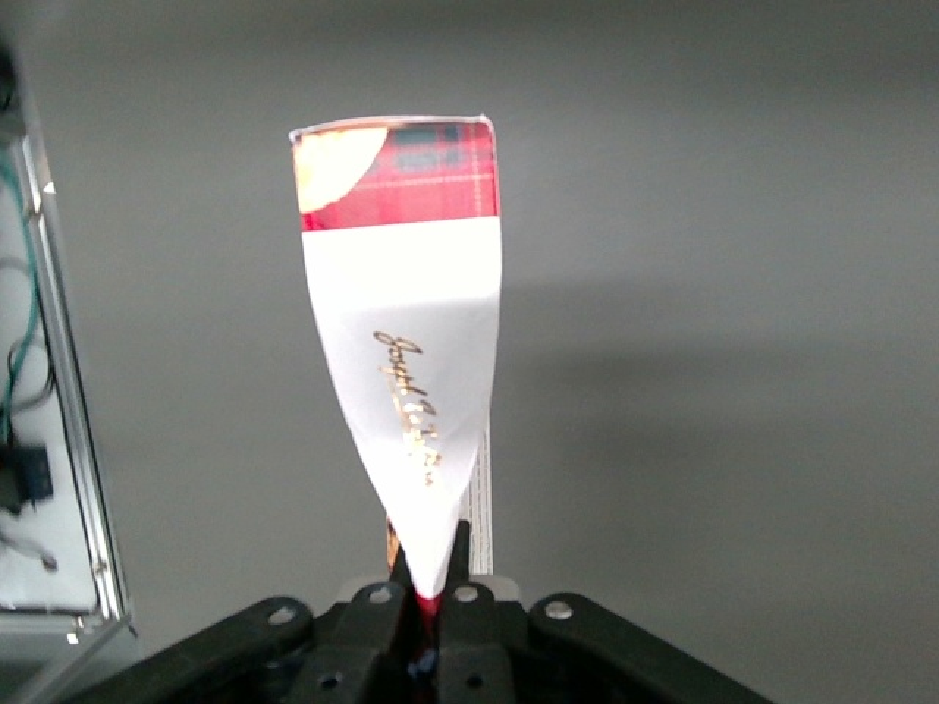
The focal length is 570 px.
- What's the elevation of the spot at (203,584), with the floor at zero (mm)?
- About 0 mm.
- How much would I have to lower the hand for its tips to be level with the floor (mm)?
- About 352 mm.
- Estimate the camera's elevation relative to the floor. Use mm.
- About 499 mm.
